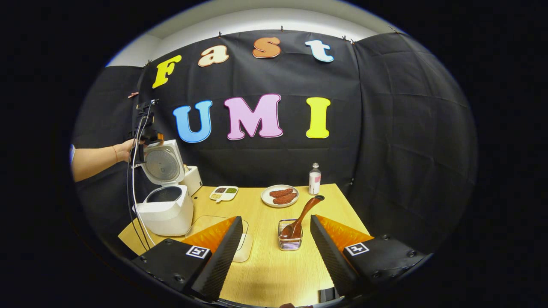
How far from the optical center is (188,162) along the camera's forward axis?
2.939ft

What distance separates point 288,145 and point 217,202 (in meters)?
0.578

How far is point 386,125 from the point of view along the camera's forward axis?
2.177 feet

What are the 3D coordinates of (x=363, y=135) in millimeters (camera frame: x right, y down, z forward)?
(663, -182, 861)

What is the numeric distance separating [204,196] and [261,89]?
32.93 inches

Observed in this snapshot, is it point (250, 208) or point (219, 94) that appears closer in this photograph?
point (250, 208)

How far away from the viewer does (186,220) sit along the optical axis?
0.408 m

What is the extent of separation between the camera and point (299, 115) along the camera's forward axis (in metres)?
0.824

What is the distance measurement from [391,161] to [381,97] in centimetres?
50.5

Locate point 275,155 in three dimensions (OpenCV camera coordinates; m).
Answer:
(0.007, -0.013, 0.896)

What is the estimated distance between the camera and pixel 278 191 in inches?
29.40

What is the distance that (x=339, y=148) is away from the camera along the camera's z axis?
35.35 inches

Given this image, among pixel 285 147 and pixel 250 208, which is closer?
pixel 250 208

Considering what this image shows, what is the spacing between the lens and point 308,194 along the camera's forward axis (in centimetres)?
71.3

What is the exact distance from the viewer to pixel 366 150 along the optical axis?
2.805 feet

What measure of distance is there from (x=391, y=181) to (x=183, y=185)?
48.59 inches

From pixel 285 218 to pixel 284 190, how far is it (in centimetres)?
23.1

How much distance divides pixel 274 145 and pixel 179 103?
786 mm

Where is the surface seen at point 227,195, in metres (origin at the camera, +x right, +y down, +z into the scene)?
(-0.272, 0.253, 0.730)

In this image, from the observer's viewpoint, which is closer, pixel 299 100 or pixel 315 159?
pixel 299 100

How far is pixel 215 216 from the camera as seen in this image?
1.805 feet
